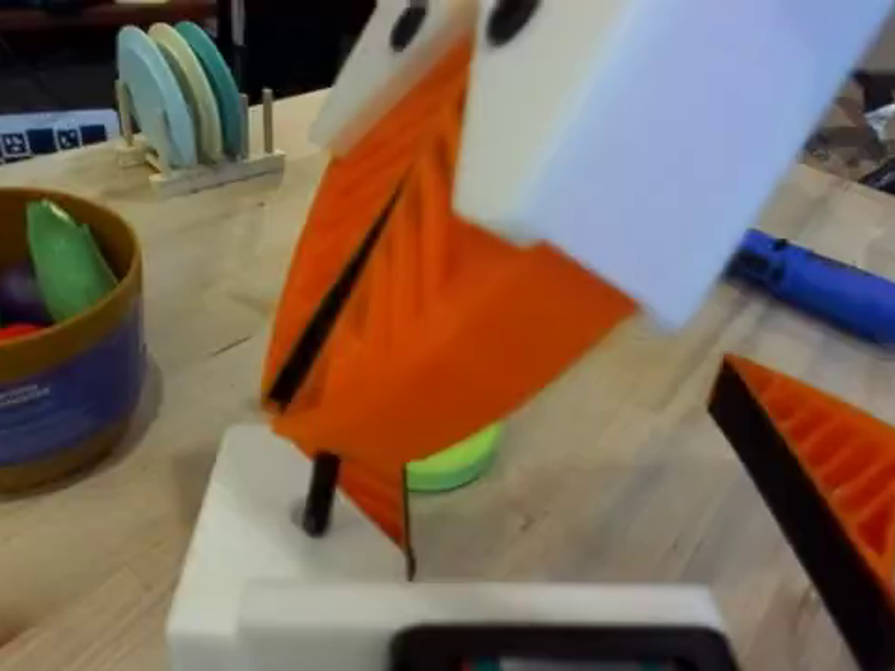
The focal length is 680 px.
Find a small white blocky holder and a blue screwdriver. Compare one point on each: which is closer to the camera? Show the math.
Small white blocky holder: at (176, 179), depth ≈ 57.9 cm
Blue screwdriver: at (843, 295), depth ≈ 52.1 cm
Comparison: 52.1 < 57.9
Answer: blue screwdriver
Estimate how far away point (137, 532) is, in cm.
31.9
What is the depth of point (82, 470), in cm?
34.3
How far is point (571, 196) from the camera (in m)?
0.089
